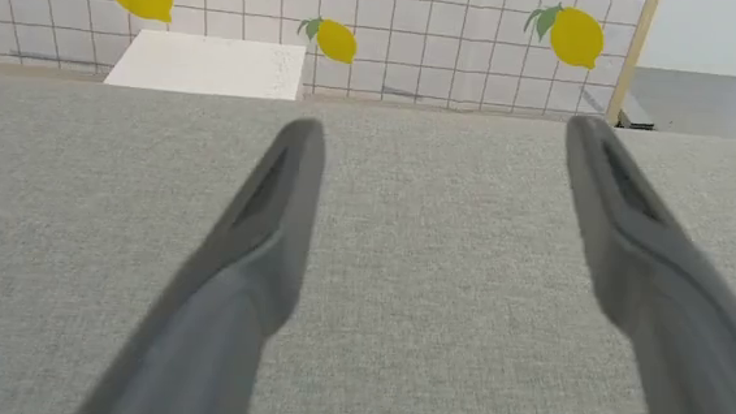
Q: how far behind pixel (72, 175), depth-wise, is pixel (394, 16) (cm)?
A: 53.4
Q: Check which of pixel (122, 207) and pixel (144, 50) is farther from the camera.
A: pixel (144, 50)
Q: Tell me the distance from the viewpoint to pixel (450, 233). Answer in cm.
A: 29.2
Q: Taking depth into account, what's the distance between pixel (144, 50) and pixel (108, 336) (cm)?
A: 67.0
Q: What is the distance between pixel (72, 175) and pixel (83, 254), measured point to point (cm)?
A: 5.5
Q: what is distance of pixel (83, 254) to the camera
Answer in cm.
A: 26.4
